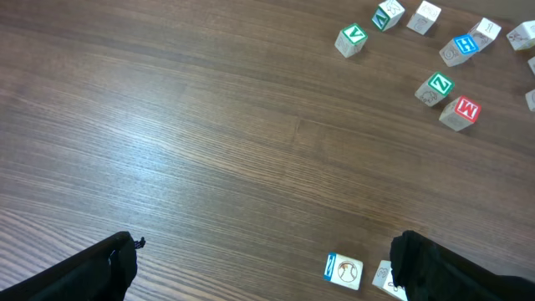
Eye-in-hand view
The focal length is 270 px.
- Would a person carrying the small wooden cube at pixel (460, 114) over to the pale wooden cube at pixel (343, 272) have to move it toward the right or the left side of the photo?
- left
- To get the small wooden cube at pixel (460, 114) to the pale wooden cube at pixel (343, 272), which way does it have to go in the frame: down or up?
- down
